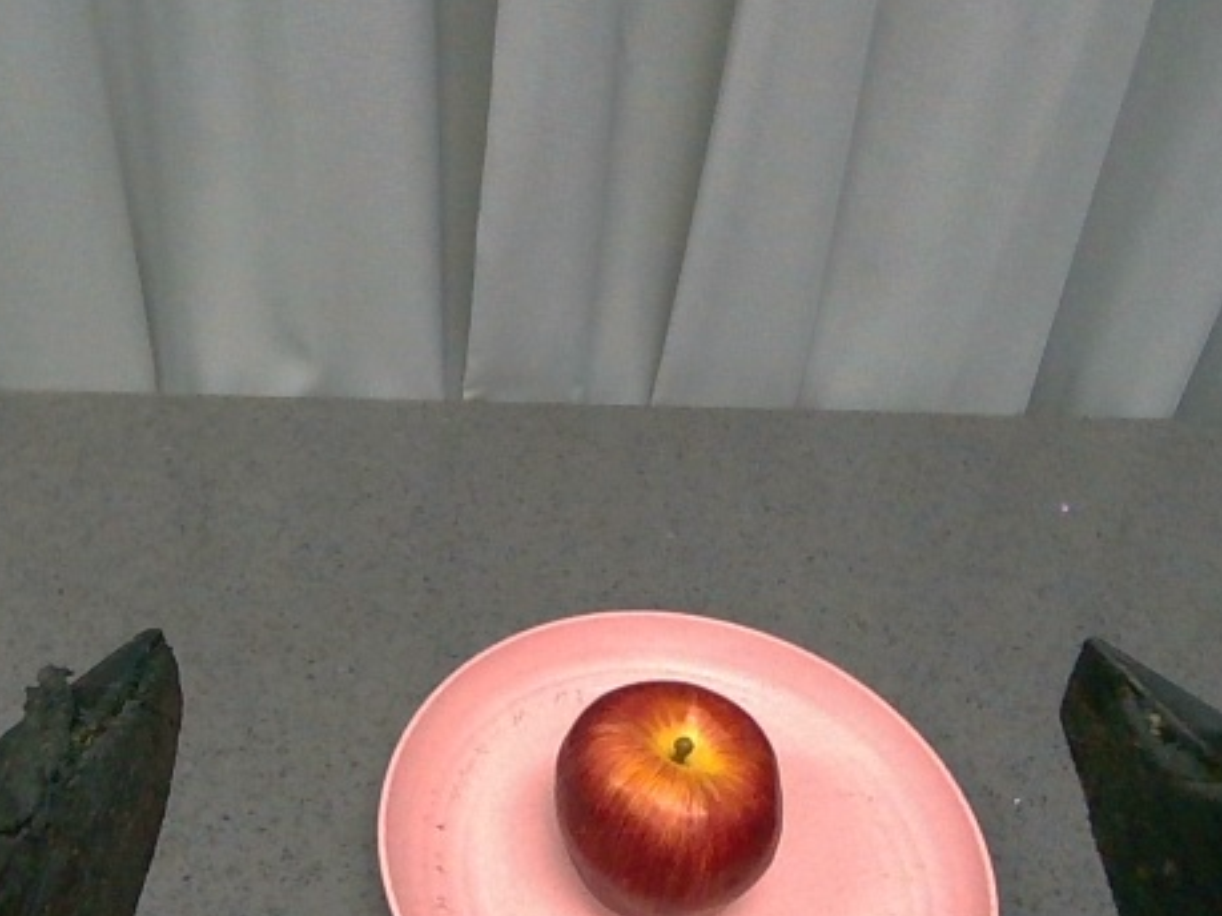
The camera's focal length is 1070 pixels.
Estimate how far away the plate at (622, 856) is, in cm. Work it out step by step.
Real size ≈ 22.4 cm
Opposite edges: (379, 856), (986, 856)
Apparent size = 986 - 379 = 607 px
Distance from the camera = focal length × real size / apparent size = 1070 × 22.4 / 607 = 39.5 cm
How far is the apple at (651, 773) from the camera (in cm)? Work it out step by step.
Real size ≈ 8.1 cm
Opposite edges: (600, 696), (734, 898)
Apparent size = √((734 - 600)² + (898 - 696)²) = 242 px
Distance from the camera = focal length × real size / apparent size = 1070 × 8.1 / 242 = 35.8 cm
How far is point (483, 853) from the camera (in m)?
0.398
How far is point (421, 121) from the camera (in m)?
0.600
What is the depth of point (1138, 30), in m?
0.598
